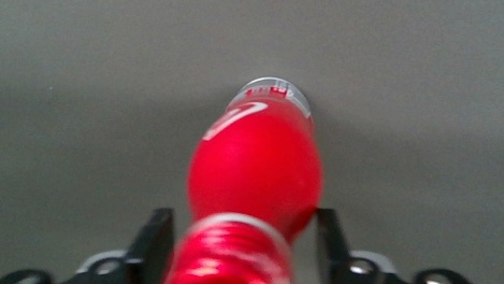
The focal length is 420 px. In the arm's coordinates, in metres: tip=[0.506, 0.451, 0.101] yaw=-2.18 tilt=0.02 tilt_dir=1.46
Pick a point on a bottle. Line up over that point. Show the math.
Bottle: pixel (255, 168)
Where the gripper would land: (237, 227)
Offset right in the picture ≈ 0.007 m
Offset up in the picture ≈ 0.027 m
Picture right, in the arm's axes = (cos(yaw), sin(yaw)) = (cos(-2.18), sin(-2.18)) = (-0.572, -0.820)
Picture up, in the arm's axes = (-sin(yaw), cos(yaw)) = (0.820, -0.572)
Move = offset right × picture right + offset up × picture up = 0.007 × (-0.572, -0.820) + 0.027 × (0.820, -0.572) = (0.018, -0.021) m
Target = tip + move = (0.506, 0.451) + (0.018, -0.021) = (0.524, 0.430) m
Length of the move = √(0.018² + (-0.021)²) = 0.028 m
Lined up before the move (within 0.02 m)? 0.028 ≥ 0.02, so no
